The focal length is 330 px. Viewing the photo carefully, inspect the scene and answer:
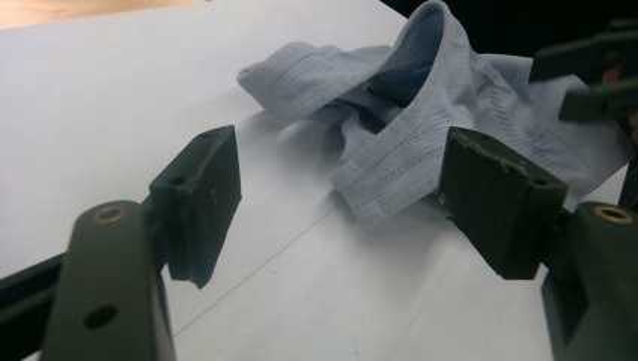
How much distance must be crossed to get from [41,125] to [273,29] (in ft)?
0.854

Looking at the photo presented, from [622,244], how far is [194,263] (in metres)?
0.092

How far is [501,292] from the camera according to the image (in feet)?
0.826

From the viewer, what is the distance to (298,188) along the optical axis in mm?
256

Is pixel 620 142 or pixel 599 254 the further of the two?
pixel 620 142

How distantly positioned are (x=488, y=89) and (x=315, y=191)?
0.578ft

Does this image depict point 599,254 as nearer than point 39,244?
Yes

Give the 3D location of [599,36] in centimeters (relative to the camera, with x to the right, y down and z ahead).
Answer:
(20.0, -10.3, 23.1)

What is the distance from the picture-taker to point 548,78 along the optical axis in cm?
24.1

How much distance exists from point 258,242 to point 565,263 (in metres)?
0.176

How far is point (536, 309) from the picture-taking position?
0.826 ft

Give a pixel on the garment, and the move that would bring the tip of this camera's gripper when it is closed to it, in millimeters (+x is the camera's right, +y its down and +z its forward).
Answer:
[407,113], offset (52, -39, 104)

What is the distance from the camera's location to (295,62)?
0.795 ft

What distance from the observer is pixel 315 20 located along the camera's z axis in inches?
17.25

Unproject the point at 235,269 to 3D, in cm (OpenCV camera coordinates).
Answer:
(-5.2, 5.6, 20.3)

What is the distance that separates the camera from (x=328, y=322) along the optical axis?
7.85 inches

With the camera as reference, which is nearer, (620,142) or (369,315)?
(369,315)

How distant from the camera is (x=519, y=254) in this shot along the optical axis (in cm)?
8.2
